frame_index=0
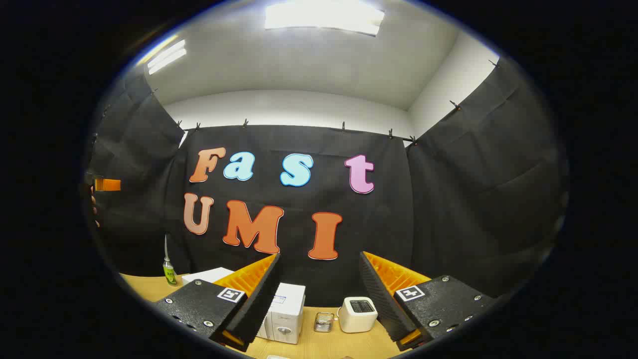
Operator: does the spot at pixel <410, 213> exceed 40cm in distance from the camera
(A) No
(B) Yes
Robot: B
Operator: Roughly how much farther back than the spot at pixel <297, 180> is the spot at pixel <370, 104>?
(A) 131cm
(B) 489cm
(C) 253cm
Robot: A
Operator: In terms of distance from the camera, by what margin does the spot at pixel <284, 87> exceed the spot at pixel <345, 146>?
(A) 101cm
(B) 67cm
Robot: A
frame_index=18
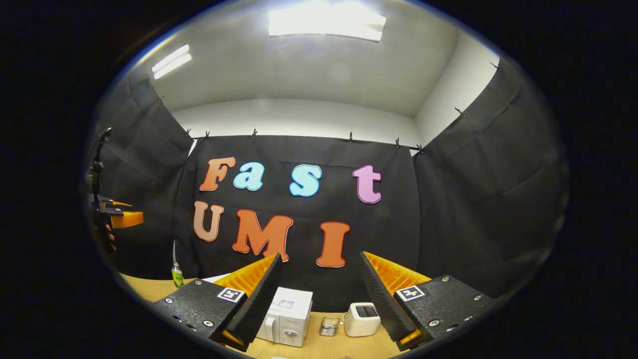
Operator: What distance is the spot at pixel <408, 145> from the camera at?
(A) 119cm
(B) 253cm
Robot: A
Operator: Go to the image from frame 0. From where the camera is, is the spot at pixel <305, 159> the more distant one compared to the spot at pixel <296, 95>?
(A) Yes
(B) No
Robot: B
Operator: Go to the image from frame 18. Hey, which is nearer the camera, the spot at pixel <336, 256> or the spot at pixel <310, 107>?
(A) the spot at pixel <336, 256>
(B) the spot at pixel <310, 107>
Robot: A
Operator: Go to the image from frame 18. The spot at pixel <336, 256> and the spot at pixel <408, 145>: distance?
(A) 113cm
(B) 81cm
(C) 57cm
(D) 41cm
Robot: A
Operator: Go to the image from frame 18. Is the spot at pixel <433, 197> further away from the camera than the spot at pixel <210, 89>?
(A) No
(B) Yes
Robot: A
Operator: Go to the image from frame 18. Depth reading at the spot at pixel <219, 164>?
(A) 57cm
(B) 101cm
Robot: B
